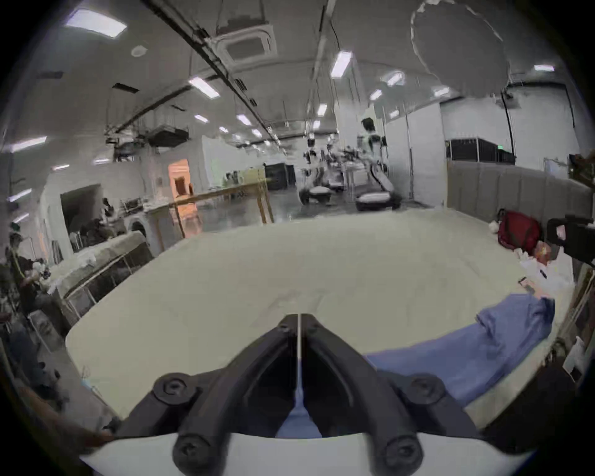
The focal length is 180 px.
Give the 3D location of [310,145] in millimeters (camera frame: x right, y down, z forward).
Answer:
(290, -2083, 3570)

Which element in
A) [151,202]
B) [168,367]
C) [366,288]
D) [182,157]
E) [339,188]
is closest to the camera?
[168,367]

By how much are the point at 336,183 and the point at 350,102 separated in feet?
10.210

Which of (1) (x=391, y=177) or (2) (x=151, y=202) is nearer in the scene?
(2) (x=151, y=202)

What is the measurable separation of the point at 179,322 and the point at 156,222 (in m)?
2.372

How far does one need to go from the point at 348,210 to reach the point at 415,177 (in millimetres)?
1527

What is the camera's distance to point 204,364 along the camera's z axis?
0.808 feet

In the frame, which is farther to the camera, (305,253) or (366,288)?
(305,253)

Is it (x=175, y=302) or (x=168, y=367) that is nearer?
(x=168, y=367)

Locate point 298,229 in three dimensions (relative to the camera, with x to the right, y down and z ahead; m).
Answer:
(0.003, -0.050, 0.951)

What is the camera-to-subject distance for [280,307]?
0.394 m

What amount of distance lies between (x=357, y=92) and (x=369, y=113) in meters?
2.717

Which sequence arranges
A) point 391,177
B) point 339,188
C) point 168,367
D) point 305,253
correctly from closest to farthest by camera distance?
point 168,367
point 305,253
point 391,177
point 339,188

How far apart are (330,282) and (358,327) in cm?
16.8

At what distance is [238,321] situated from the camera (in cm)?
36.1

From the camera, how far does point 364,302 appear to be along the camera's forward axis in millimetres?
367

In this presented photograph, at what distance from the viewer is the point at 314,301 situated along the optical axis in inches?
15.88

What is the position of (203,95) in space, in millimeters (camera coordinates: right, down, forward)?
(-3875, -5871, 4946)

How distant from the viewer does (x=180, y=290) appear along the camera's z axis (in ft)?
1.654

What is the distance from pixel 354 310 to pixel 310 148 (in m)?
3.849

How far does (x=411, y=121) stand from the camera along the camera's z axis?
2.327 m

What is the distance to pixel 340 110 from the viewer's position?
480.7cm

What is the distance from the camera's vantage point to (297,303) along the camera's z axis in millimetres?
402
